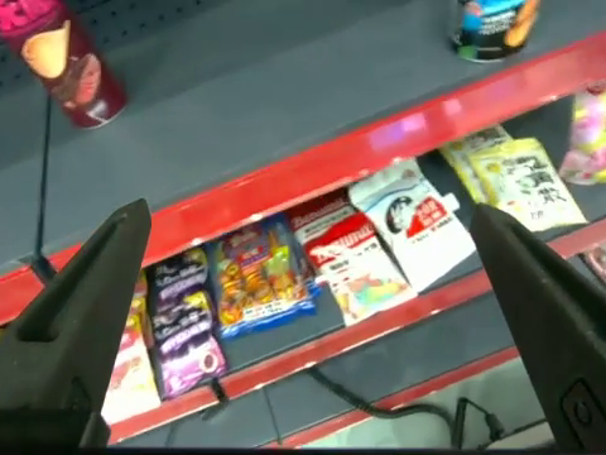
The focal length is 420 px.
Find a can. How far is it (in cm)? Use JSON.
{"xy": [37, 24], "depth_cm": 35.1}
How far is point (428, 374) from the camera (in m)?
1.002
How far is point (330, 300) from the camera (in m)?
0.705
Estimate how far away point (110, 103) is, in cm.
42.8
